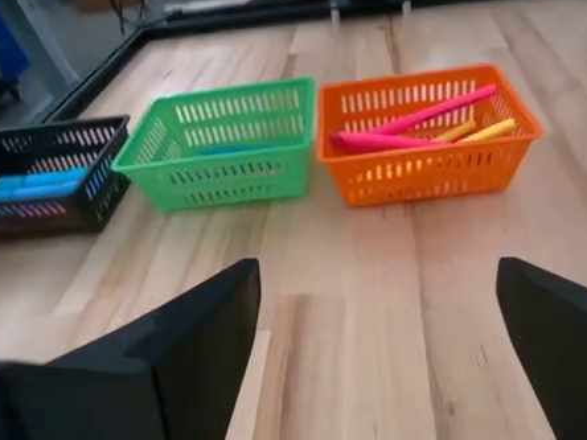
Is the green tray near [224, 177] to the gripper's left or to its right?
left
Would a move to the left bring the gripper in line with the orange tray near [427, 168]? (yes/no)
No
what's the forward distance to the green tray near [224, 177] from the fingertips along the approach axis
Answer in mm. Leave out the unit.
220
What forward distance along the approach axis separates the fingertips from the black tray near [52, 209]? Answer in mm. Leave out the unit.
206
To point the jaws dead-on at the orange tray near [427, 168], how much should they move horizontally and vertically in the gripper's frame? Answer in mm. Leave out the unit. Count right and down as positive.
(48, 22)
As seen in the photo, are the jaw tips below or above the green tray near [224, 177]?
Below
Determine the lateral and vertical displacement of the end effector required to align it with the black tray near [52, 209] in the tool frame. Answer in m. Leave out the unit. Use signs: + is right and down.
(-0.234, 0.057)
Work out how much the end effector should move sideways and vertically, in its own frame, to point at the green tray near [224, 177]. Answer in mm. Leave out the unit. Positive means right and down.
(-104, 36)
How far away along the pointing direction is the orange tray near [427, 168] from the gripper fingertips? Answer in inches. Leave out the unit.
7.8
